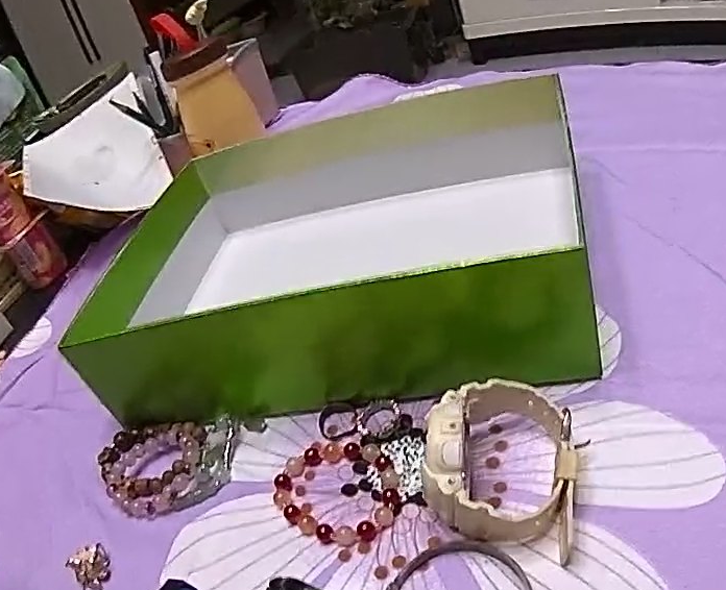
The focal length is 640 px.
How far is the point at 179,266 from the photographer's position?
1.455ft

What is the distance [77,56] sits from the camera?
8.807 ft

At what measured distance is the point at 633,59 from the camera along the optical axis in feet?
5.377

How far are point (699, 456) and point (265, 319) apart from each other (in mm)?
192

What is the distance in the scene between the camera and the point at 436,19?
198.6 centimetres

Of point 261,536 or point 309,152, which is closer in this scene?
point 261,536

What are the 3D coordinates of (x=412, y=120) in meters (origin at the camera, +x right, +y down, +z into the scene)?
(0.030, -0.118, 0.422)

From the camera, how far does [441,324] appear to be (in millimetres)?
267

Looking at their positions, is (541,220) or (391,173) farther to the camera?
(391,173)

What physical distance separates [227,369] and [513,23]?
5.833 ft

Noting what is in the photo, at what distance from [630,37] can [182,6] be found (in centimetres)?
197.1

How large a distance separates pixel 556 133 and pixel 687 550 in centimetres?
29.1

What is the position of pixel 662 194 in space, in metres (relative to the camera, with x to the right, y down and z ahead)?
(0.184, -0.068, 0.369)

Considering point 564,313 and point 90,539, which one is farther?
point 90,539

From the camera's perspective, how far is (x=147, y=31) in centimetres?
253.3

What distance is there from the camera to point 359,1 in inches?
77.21

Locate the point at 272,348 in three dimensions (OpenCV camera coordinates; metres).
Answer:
(-0.042, 0.024, 0.295)

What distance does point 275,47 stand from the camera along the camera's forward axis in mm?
3133

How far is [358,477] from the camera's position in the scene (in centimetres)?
27.9

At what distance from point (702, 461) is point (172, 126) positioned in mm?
573

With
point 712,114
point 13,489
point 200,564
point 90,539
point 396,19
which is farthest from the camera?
point 396,19

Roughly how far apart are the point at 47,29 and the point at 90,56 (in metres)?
0.295

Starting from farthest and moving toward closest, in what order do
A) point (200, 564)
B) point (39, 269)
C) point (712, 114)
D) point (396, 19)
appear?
point (396, 19), point (39, 269), point (712, 114), point (200, 564)
